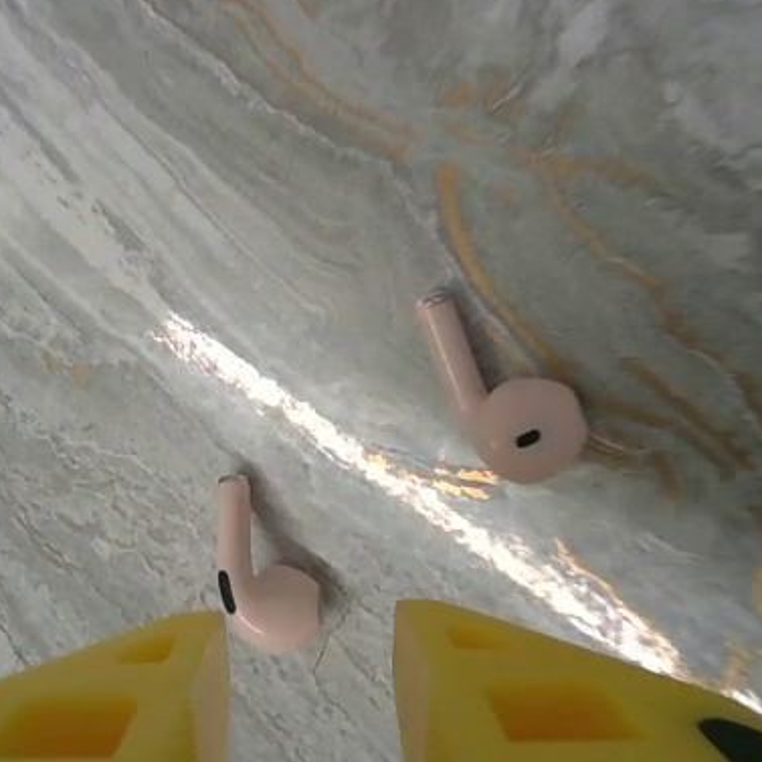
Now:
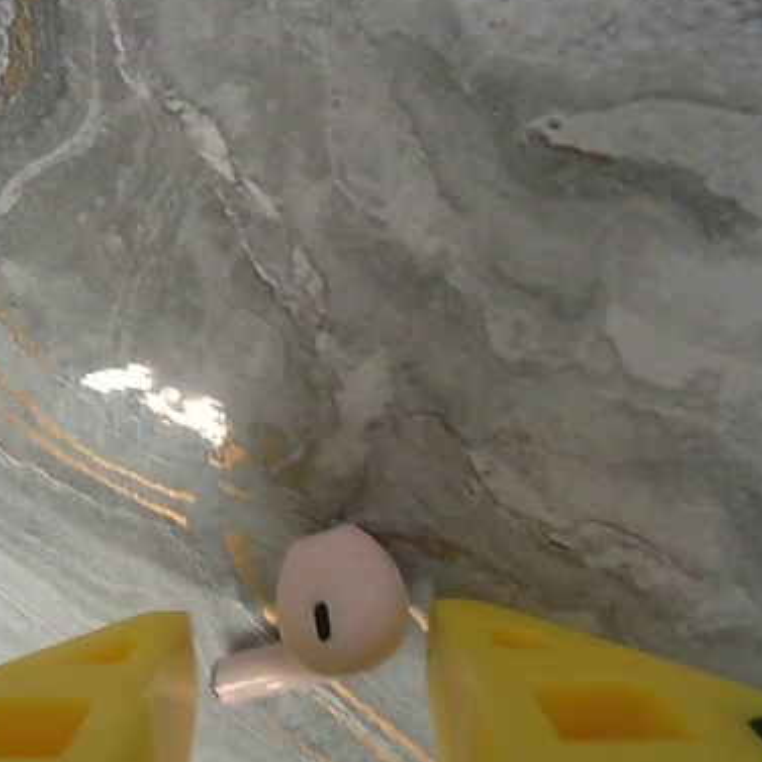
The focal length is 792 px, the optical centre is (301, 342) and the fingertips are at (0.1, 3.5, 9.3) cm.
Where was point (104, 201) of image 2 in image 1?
out of view
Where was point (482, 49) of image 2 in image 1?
out of view
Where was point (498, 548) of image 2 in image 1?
[672, 174]
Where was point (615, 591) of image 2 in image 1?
out of view
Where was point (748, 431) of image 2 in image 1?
out of view
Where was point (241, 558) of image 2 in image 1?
[447, 192]
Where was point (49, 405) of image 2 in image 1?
[313, 56]
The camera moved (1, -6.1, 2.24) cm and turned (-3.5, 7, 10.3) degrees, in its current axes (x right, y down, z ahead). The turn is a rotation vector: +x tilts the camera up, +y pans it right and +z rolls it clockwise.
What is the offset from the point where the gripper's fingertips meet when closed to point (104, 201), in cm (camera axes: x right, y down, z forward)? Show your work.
Same point in image 1: out of view, so can't triangulate
Estimated depth: about 9.2 cm
Right of the camera = (x - centre x) * depth / focal length = (104 - 301) * 9.2 / 792 = -2.3 cm
Down from the camera = (y - centre y) * depth / focal length = (201 - 342) * 9.2 / 792 = -1.6 cm
From the fingertips = (right, down, depth) - fingertips = (-2.3, -1.6, 9.2) - (0.1, 3.5, 9.3) = (-2.4, -5.1, -0.1) cm
Would closing now pinch that exact spot? no
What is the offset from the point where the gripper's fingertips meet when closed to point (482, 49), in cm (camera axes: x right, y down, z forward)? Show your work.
Same point in image 1: out of view, so can't triangulate
Estimated depth: about 7.5 cm
Right of the camera = (x - centre x) * depth / focal length = (482 - 301) * 7.5 / 792 = 1.7 cm
Down from the camera = (y - centre y) * depth / focal length = (49 - 342) * 7.5 / 792 = -2.8 cm
From the fingertips = (right, down, depth) - fingertips = (1.7, -2.8, 7.5) - (0.1, 3.5, 9.3) = (1.6, -6.3, -1.8) cm
Would closing now pinch that exact spot? no
